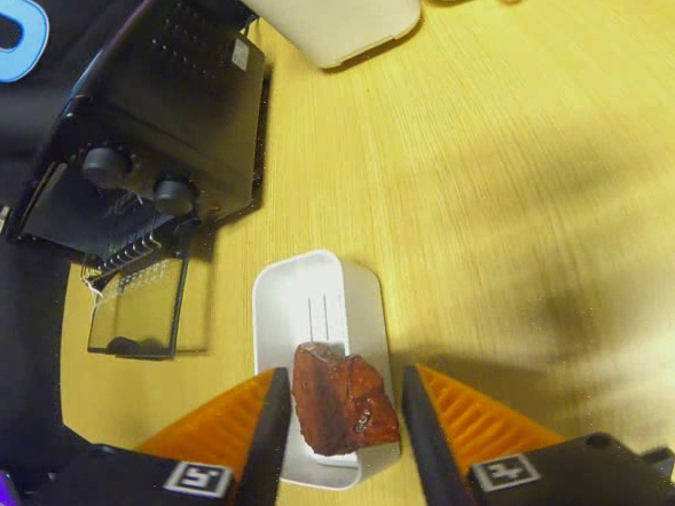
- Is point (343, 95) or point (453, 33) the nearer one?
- Point (453, 33)
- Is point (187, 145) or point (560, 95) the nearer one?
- Point (560, 95)
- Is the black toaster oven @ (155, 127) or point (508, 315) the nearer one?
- Point (508, 315)
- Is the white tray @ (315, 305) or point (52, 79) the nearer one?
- The white tray @ (315, 305)
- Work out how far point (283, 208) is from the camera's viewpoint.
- Roughly 12.6 in
